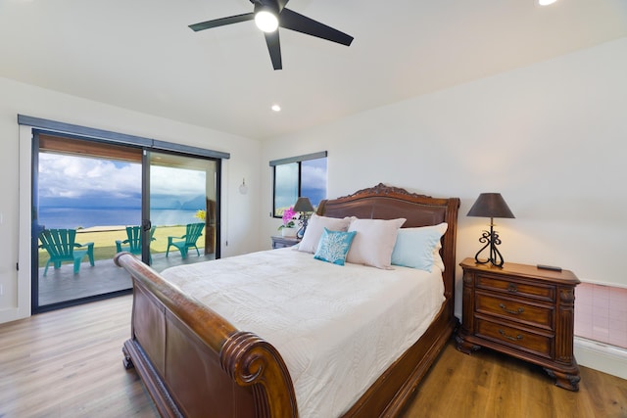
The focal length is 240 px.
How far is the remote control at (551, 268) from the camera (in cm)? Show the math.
Edges: (536, 266), (562, 269)
Physical size across the line of sight ≈ 22.3 cm
Size in pixels = √((562 − 536)² + (269 − 266)²) = 26 px
Distance = focal length × physical size / size in pixels = 240 × 22.3 / 26 = 205.8 cm
